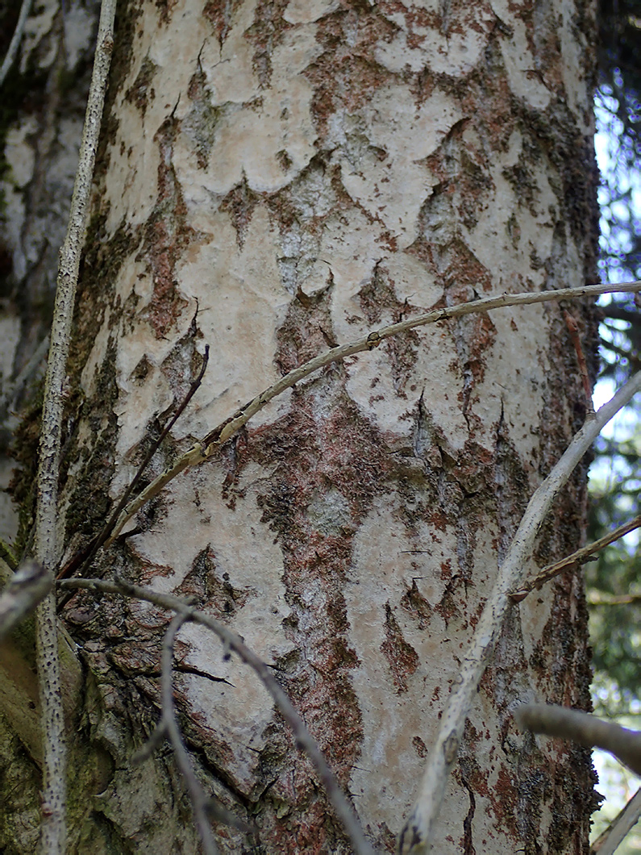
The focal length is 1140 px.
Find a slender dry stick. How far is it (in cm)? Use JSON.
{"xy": [139, 473], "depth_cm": 64.2}
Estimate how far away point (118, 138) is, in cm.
82.8
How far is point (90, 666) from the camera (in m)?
0.631
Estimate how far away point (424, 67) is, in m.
0.764
